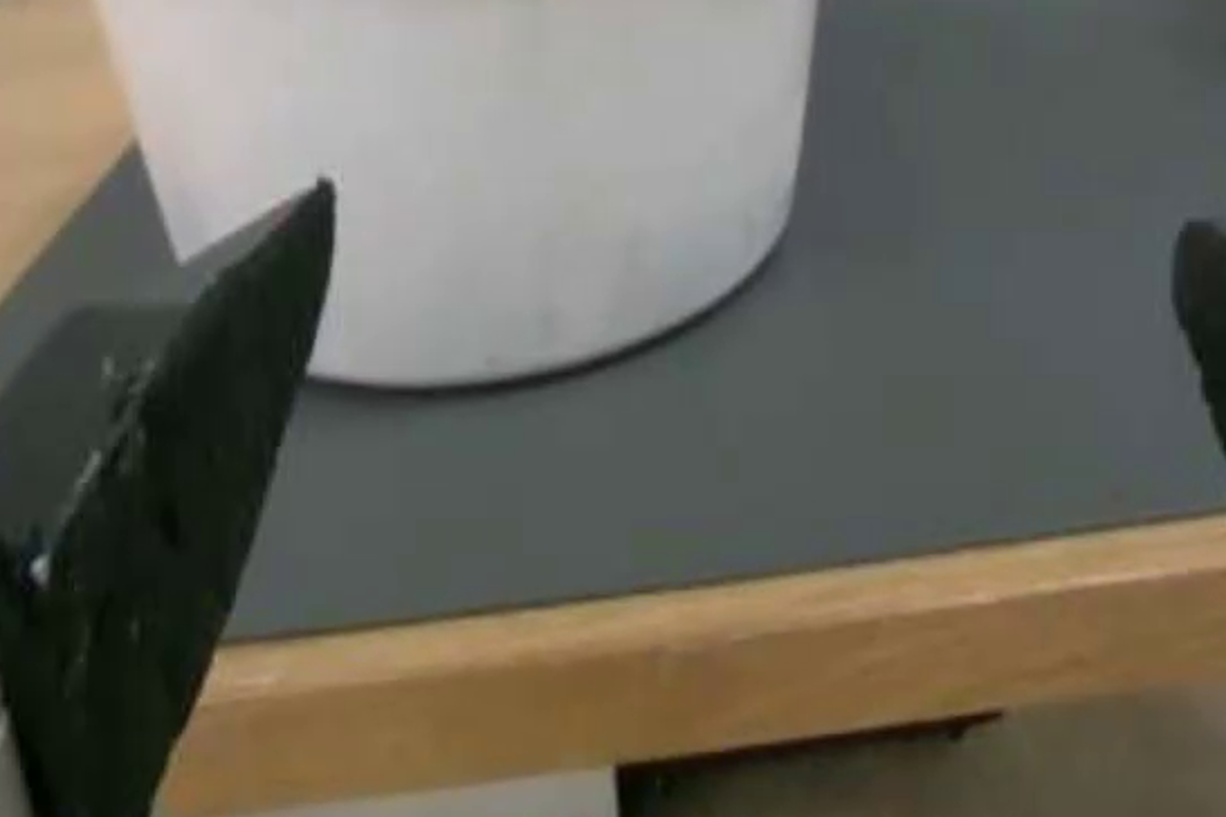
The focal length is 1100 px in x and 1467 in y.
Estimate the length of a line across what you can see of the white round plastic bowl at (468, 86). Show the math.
Real span ~ 18.4 cm
Opposite edges: (135, 126), (811, 45)
Span in pixels = sqrt((811 - 135)**2 + (126 - 45)**2) = 681 px
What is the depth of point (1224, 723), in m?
1.25
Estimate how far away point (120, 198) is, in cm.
40.5
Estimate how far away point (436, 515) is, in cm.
25.6
